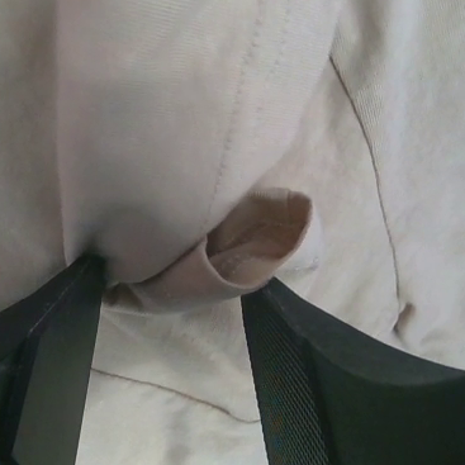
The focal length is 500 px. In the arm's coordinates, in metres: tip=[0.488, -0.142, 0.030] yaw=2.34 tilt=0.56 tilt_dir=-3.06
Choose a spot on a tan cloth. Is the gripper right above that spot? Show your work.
Tan cloth: at (93, 88)
Going straight down, the gripper lands at: (166, 266)
Gap right in the picture ≈ -0.019 m
Gap up in the picture ≈ 0.055 m
Picture right, in the arm's axes = (cos(yaw), sin(yaw)) = (cos(2.34), sin(2.34)) = (-0.696, 0.718)
Picture up, in the arm's axes = (-sin(yaw), cos(yaw)) = (-0.718, -0.696)
Move = gap right × picture right + gap up × picture up = -0.019 × (-0.696, 0.718) + 0.055 × (-0.718, -0.696) = (-0.026, -0.052) m
New position = tip + move = (0.488, -0.142) + (-0.026, -0.052) = (0.462, -0.194) m
Distance to move = √((-0.026)² + (-0.052)²) = 0.058 m
Lined up (within 0.02 m)? 0.058 ≥ 0.02, so no
